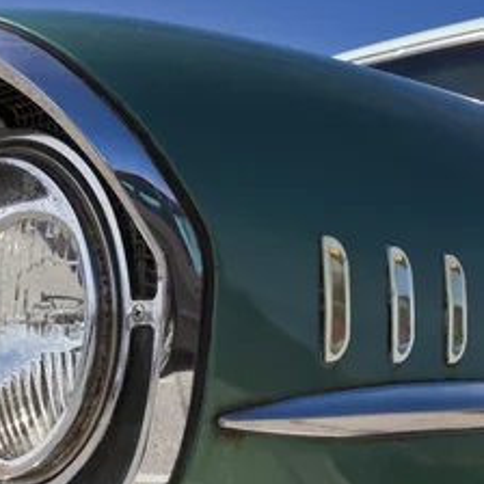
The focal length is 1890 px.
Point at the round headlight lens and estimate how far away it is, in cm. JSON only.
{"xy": [5, 316], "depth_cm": 103.7}
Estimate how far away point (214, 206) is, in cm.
98.5
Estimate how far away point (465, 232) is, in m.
1.102
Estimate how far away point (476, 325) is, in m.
1.106
